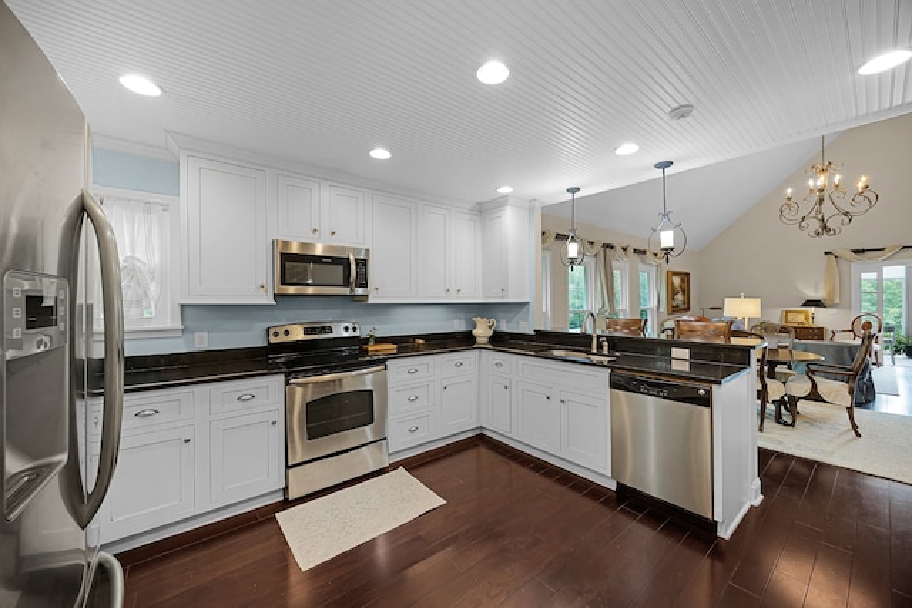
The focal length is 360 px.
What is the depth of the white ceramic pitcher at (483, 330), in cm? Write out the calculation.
Edge pixels: (483, 317), (483, 345)
Physical span ≈ 31.1 cm
Apparent span = 345 - 317 = 28 px
Depth = focal length · physical span / apparent span = 360 · 31.1 / 28 = 399.9 cm
